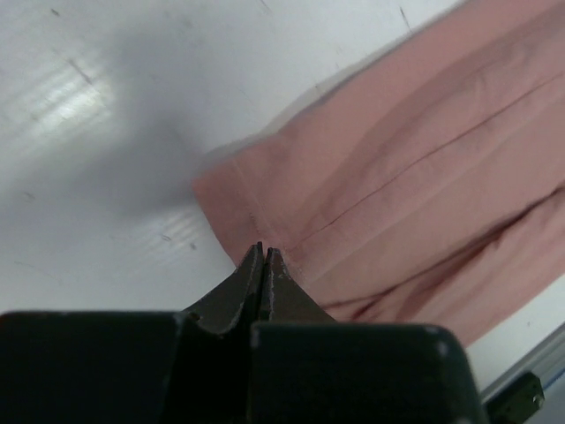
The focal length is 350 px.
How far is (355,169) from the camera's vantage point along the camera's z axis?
8.40 inches

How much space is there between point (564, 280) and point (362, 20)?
34.7 cm

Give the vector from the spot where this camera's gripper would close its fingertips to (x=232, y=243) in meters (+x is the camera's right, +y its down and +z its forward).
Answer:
(-0.022, -0.001, 0.051)

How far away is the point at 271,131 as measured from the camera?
187 mm

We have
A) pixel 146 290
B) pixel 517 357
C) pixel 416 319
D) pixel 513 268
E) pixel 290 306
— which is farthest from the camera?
pixel 517 357

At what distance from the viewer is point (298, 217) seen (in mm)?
210

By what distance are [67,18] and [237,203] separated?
0.111 meters

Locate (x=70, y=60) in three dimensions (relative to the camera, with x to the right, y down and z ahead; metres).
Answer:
(-0.090, -0.065, 0.145)

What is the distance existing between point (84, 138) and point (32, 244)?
0.058m

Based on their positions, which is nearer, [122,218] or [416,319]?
[122,218]

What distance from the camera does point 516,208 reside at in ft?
0.906

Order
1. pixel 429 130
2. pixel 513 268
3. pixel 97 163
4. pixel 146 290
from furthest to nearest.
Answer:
pixel 513 268
pixel 429 130
pixel 146 290
pixel 97 163

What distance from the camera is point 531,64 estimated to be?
227 mm

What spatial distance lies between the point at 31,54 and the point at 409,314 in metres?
0.266

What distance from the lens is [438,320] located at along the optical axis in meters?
0.274

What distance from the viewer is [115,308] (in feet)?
0.626

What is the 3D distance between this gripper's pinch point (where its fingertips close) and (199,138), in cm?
7.2

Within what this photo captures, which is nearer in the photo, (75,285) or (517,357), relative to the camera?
(75,285)

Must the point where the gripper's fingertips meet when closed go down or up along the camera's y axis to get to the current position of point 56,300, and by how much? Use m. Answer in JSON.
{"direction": "down", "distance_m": 0.027}

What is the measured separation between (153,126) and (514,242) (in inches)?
10.85

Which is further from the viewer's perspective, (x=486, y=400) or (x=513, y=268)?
(x=486, y=400)

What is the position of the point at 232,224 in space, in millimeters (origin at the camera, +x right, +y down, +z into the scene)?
(-28, 6, 196)

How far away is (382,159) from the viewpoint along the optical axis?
0.702 ft

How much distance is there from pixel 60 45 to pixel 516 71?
0.858 ft

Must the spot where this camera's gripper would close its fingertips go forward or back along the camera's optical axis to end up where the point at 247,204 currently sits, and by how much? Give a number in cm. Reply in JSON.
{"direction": "forward", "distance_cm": 4.7}

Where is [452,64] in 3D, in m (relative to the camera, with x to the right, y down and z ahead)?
(0.106, -0.093, 0.212)

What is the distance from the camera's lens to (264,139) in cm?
18.7
